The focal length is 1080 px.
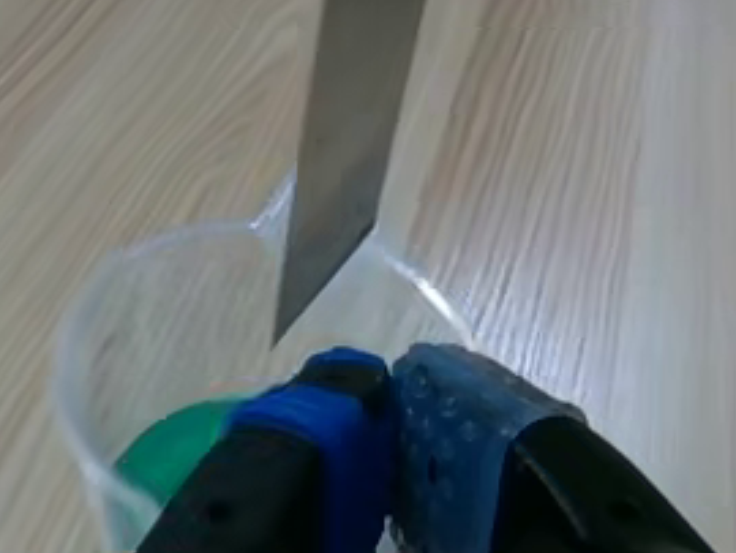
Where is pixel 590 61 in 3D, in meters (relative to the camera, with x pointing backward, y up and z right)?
(-0.508, 0.098, 0.101)

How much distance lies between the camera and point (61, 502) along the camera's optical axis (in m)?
0.298

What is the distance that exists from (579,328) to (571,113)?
13.3 centimetres

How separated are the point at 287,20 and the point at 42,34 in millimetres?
111

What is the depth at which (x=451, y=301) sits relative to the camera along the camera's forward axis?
379 mm

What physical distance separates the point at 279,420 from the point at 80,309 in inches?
6.11

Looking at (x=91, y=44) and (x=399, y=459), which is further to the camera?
(x=91, y=44)

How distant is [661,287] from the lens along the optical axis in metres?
0.399

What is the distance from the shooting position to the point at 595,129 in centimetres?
46.7

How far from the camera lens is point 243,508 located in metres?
0.081

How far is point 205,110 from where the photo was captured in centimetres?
44.6

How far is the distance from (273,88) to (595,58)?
6.06 inches

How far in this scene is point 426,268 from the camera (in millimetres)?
390

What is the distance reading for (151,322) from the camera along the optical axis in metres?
0.267

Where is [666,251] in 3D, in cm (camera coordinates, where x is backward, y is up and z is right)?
(-41.4, 0.9, 11.2)

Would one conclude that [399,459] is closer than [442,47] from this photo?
Yes

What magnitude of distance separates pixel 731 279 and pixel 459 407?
33.3cm

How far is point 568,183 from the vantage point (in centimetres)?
43.7

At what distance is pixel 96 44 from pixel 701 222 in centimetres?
26.6

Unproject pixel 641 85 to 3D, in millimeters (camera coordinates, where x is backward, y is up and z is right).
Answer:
(-498, 85, 123)
